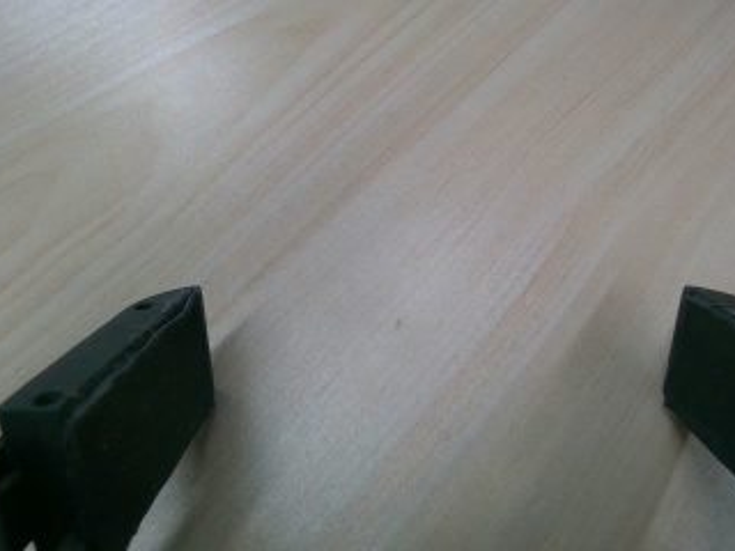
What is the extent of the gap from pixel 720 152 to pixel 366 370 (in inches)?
4.27

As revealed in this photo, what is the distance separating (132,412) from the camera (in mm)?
66

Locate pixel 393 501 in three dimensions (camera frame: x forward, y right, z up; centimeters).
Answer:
(9.1, 0.5, -4.2)

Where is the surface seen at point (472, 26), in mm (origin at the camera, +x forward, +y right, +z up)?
(151, 32, 76)

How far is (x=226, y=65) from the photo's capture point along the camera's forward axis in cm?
14.6

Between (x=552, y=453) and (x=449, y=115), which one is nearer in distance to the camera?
(x=552, y=453)

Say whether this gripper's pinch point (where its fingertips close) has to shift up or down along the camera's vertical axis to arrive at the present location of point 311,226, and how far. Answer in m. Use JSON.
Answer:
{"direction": "up", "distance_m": 0.019}

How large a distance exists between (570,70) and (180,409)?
13.5cm

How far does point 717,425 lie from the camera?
7.4 cm

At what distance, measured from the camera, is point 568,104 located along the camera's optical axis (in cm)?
13.5

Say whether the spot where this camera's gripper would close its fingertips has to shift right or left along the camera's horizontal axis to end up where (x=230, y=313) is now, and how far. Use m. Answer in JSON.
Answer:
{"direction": "left", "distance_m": 0.044}

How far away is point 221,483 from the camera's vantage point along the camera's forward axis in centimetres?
9.4

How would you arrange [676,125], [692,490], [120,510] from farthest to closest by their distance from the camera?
1. [676,125]
2. [692,490]
3. [120,510]

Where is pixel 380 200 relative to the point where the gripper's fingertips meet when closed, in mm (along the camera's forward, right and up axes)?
(9, -11, 26)

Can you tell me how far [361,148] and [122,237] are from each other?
62 millimetres

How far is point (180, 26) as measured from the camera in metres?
0.15

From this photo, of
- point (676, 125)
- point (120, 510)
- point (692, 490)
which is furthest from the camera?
point (676, 125)

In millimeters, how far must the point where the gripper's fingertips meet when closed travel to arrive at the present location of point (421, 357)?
14

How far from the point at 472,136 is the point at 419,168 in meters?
0.02

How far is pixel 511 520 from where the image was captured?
0.292ft

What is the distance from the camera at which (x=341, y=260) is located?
0.377ft

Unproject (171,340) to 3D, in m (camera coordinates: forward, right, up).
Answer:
(0.075, -0.029, -0.010)

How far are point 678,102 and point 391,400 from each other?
0.12 metres

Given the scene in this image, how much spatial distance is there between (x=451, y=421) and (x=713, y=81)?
0.409 ft

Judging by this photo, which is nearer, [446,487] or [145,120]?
[446,487]

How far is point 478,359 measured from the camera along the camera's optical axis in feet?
0.34

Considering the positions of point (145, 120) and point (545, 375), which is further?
point (145, 120)
